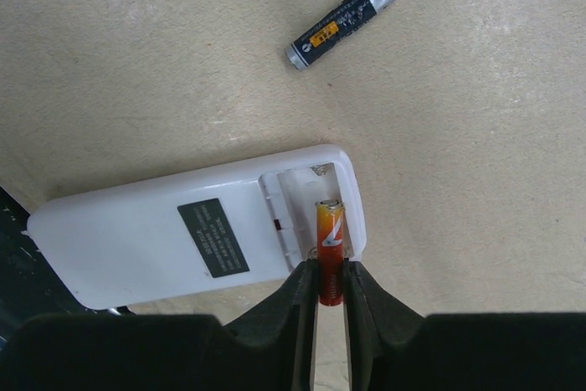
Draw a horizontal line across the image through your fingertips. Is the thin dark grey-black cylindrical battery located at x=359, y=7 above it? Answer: Yep
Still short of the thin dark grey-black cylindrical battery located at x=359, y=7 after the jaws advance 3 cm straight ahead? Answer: Yep
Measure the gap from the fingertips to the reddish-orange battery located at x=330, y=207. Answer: 25 mm
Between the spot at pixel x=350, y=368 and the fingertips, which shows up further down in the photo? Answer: The spot at pixel x=350, y=368
